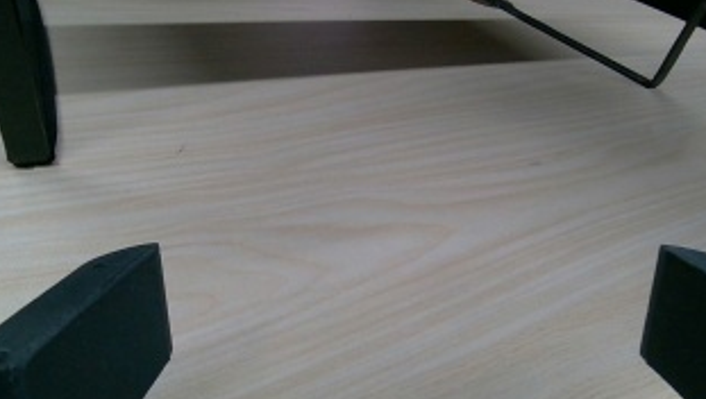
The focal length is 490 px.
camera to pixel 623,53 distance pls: 20.6 inches.
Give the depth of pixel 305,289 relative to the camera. 8.0 inches.
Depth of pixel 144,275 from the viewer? 3.3 inches.
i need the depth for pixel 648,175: 12.8 inches.
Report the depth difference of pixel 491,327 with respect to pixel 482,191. -3.1 inches.
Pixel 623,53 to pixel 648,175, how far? 10.1 inches.
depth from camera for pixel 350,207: 9.9 inches.
